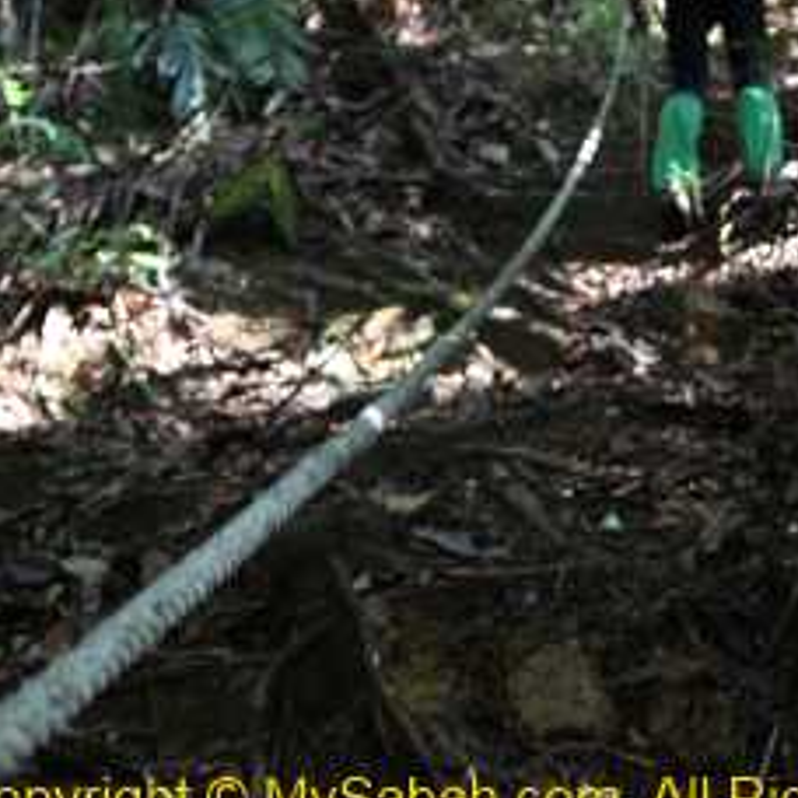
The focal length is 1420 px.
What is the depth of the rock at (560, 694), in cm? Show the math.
Endpoints: (509, 701), (611, 701)
Real size: about 16.1 cm
Size in pixels = 611 - 509 = 102 px
Depth = focal length * real size / size in pixels = 1420 * 16.1 / 102 = 224.1 cm
